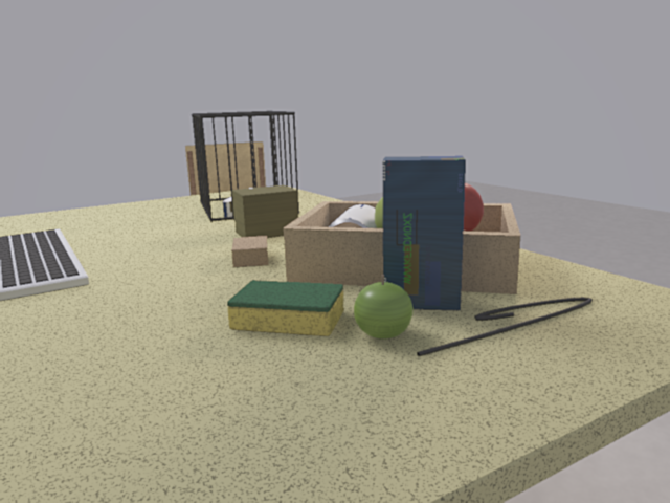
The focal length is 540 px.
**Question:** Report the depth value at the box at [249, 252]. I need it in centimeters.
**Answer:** 79.9 cm

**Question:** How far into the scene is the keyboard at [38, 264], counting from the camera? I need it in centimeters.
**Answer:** 79.0 cm

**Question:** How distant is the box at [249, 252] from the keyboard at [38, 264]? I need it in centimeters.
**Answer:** 31.1 cm

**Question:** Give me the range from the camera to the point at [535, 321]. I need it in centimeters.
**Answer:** 57.3 cm

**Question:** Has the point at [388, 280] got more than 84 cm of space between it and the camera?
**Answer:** no

